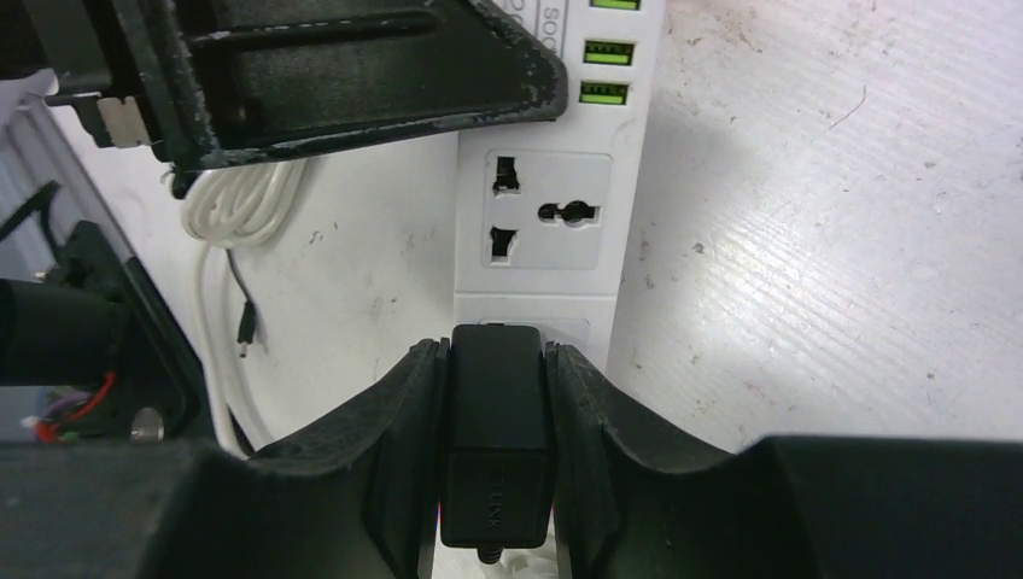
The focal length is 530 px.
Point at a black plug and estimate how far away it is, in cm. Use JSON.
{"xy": [498, 455], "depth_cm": 11.6}
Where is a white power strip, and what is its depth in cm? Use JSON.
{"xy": [548, 174], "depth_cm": 13.5}
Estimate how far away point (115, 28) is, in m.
0.098
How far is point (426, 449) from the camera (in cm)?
11.2
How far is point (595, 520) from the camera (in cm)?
7.8
